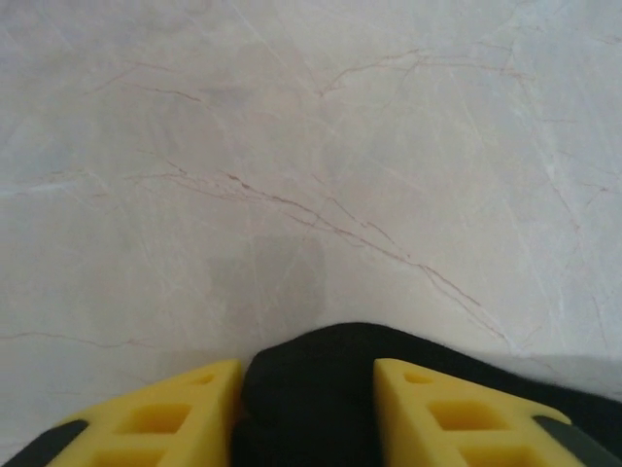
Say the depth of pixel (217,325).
It's roughly 10 cm from the lens.
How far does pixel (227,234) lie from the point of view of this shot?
The depth is 10 cm.
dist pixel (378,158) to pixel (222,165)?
It comes to 4 cm.
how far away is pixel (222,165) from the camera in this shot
Its depth is about 10 cm.
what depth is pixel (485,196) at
It's 11 cm away.
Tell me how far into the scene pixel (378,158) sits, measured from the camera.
The camera is 10 cm from pixel (378,158).
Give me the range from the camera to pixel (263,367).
9 cm or so.
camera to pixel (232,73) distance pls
Estimated at 10 cm.
